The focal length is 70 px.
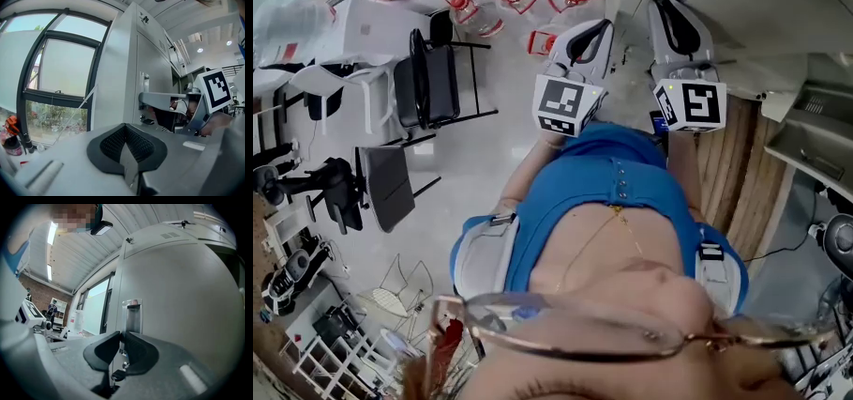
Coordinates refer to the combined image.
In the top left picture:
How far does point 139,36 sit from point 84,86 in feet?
2.779

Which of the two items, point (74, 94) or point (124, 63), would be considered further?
point (74, 94)

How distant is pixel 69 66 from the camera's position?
69.7cm

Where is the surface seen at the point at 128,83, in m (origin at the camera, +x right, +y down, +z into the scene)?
(0.014, -0.034, 0.153)

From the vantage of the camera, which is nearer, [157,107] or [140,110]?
[157,107]

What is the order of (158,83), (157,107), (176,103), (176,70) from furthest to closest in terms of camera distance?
(176,70) → (158,83) → (157,107) → (176,103)

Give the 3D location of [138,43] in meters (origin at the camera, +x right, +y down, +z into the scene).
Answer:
(0.053, -0.184, 0.175)

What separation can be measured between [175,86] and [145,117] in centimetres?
55.2

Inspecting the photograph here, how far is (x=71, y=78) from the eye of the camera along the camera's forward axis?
73.2cm

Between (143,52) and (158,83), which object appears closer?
(143,52)

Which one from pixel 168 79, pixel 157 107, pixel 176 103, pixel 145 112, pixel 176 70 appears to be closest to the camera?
pixel 176 103

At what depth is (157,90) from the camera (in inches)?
8.75

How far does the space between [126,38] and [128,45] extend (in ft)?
0.163

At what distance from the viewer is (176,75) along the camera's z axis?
1.375 ft

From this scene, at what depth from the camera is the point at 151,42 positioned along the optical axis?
0.219 metres

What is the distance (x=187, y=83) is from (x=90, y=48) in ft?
4.168

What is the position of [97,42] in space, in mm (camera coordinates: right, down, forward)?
(-381, -799, 737)

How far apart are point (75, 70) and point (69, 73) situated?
0.295 ft

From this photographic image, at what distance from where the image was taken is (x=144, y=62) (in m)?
0.185

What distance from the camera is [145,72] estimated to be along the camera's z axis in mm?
185

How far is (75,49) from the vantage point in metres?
0.691

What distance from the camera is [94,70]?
2.447 ft

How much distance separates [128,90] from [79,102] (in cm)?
75.5
